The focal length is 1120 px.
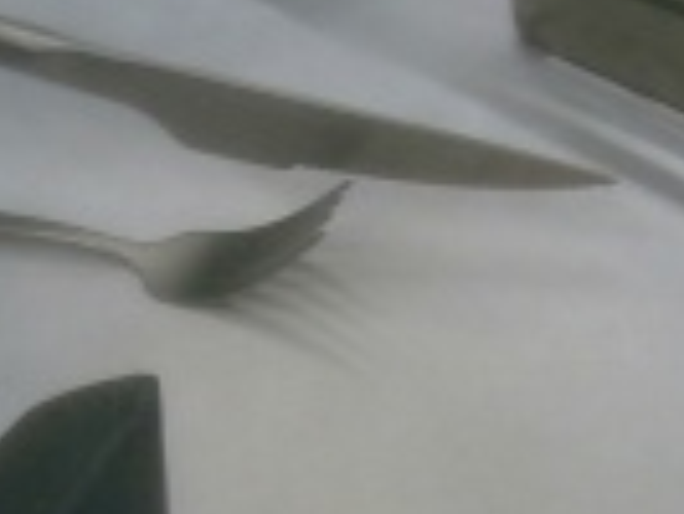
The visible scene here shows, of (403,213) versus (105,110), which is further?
(105,110)

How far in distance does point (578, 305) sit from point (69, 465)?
6.77 inches

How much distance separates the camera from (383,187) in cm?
27.8

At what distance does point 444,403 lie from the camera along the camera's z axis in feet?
0.749

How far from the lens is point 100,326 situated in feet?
0.872

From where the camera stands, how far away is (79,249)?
0.944 ft

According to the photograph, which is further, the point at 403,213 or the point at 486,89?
the point at 486,89

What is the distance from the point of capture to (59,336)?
26.6 centimetres

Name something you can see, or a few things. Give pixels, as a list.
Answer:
- thin steel knife (213, 115)

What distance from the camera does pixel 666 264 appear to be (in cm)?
24.2

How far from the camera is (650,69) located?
0.270 metres

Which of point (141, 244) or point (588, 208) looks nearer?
point (588, 208)

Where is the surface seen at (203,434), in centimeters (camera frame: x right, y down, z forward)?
(-2.9, 3.8, 23.6)

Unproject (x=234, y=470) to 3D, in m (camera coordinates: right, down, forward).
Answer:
(-0.022, 0.044, 0.228)

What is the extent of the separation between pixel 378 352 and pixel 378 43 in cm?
11.3

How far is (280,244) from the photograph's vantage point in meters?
0.270

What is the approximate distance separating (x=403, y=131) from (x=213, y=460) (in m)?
0.096

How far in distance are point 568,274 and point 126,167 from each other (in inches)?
4.97
